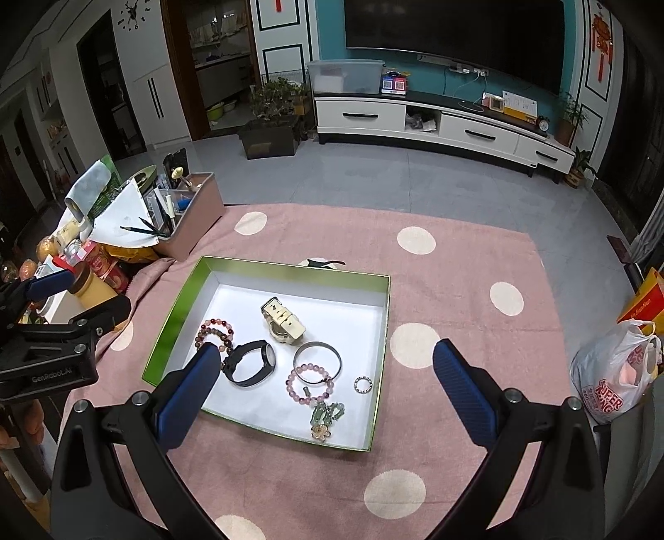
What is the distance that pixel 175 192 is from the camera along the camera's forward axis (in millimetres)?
463

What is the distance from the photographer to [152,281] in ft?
1.351

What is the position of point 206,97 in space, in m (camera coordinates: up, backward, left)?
(2.009, -2.235, 1.422)

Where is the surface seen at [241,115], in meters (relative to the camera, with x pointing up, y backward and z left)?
(1.852, -2.534, 1.042)

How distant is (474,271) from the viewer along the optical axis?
1.293 ft

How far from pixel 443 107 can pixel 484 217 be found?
780 mm

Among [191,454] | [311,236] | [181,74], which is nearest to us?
[191,454]

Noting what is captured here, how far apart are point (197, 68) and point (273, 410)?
3187 mm

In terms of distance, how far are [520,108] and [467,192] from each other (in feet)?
3.311

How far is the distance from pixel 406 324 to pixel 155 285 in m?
0.459

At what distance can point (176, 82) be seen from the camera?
1.624 metres

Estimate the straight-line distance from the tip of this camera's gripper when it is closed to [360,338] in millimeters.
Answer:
219

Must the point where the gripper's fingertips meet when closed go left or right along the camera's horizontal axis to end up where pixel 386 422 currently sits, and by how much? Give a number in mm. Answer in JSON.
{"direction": "right", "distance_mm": 69}

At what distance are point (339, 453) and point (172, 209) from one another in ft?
1.611

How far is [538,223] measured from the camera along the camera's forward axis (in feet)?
3.709

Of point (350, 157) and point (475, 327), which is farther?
point (350, 157)

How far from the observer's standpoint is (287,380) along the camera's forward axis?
30.1cm

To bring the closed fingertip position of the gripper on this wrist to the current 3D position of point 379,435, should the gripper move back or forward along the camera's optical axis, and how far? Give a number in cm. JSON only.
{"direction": "forward", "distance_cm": 12.4}

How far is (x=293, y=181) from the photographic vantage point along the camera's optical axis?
1429mm

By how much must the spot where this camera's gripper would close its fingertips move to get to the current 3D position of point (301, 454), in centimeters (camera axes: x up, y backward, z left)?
(-18.2, -11.5, 3.4)

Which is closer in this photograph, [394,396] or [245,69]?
[394,396]

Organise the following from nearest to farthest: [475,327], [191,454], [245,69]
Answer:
1. [191,454]
2. [475,327]
3. [245,69]

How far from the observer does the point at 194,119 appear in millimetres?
2038

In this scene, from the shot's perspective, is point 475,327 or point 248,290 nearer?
point 475,327

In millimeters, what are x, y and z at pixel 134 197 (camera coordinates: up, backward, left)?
(157, -420, 422)

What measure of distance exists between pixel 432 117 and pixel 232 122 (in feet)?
6.976

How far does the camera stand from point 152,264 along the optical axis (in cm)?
42.3
